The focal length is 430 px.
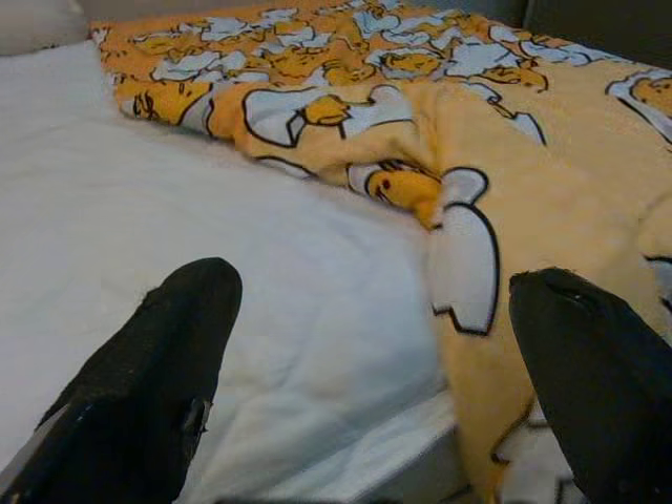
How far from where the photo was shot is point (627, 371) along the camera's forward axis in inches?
2.49

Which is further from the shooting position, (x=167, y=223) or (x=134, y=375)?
(x=167, y=223)

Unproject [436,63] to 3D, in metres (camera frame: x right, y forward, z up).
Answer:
(0.179, 0.793, 0.354)

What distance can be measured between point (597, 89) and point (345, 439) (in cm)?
64.4

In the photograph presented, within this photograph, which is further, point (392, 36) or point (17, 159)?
point (392, 36)

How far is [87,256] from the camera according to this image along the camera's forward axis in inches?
16.49

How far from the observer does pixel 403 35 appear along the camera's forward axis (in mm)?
963

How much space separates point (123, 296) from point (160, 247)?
0.07 meters

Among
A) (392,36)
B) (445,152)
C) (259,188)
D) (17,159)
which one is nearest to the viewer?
(445,152)

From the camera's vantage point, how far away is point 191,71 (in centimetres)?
80.6

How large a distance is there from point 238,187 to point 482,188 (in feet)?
0.90

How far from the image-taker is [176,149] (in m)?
0.58

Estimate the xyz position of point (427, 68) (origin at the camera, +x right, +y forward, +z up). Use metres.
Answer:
(0.158, 0.771, 0.335)

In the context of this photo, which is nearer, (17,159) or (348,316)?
(348,316)

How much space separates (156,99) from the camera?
608mm

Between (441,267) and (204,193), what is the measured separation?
28.6cm

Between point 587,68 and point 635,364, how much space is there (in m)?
0.85

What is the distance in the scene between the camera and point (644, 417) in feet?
0.20

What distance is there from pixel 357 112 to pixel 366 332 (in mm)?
275

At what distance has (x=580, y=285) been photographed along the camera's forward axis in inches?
3.23

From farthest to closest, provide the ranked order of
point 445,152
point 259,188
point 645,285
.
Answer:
point 259,188
point 445,152
point 645,285

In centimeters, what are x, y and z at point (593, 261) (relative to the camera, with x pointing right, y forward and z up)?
(20.4, 34.4, -0.5)

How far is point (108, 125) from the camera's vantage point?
65.4 cm
